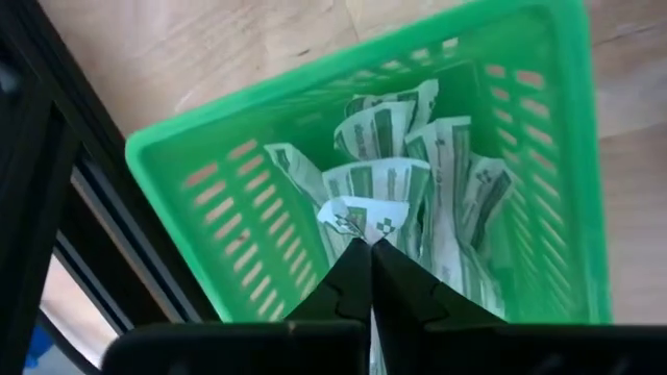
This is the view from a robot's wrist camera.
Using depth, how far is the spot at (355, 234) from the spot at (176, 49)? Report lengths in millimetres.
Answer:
104 millimetres
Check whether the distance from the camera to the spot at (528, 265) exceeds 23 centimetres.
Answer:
No
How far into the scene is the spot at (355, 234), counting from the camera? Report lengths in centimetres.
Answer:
11.8 centimetres
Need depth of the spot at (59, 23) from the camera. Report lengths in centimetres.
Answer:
14.4 centimetres
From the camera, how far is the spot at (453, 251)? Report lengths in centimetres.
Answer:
12.1 centimetres
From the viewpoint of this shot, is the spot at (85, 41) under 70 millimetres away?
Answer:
No
